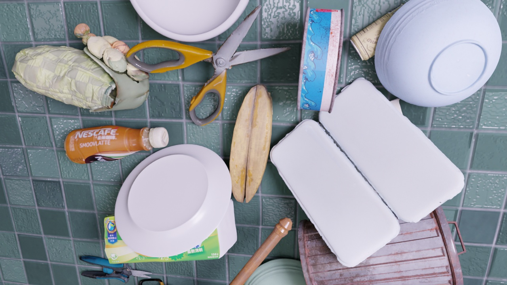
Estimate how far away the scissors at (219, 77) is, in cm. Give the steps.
Opposite edges: (127, 59), (288, 47)
Actual span across the line of sight ≈ 22.8 cm
Span in pixels = √((288 - 127)² + (59 - 47)²) = 161 px
Focal length ≈ 360 px
Depth = focal length · actual span / span in pixels = 360 · 22.8 / 161 = 51.0 cm
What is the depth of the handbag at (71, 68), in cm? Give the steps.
Opposite edges: (19, 51), (146, 99)
Actual span across the line of sight ≈ 20.0 cm
Span in pixels = √((146 - 19)² + (99 - 51)²) = 136 px
Depth = focal length · actual span / span in pixels = 360 · 20.0 / 136 = 52.9 cm
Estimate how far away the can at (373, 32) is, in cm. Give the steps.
Opposite edges: (350, 39), (402, 4)
Actual span across the line of sight ≈ 8.4 cm
Span in pixels = √((402 - 350)² + (39 - 4)²) = 63 px
Depth = focal length · actual span / span in pixels = 360 · 8.4 / 63 = 48.0 cm
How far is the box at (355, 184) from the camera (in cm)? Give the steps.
Opposite edges: (339, 92), (426, 216)
Actual span across the line of sight ≈ 20.4 cm
Span in pixels = √((426 - 339)² + (216 - 92)²) = 151 px
Depth = focal length · actual span / span in pixels = 360 · 20.4 / 151 = 48.6 cm
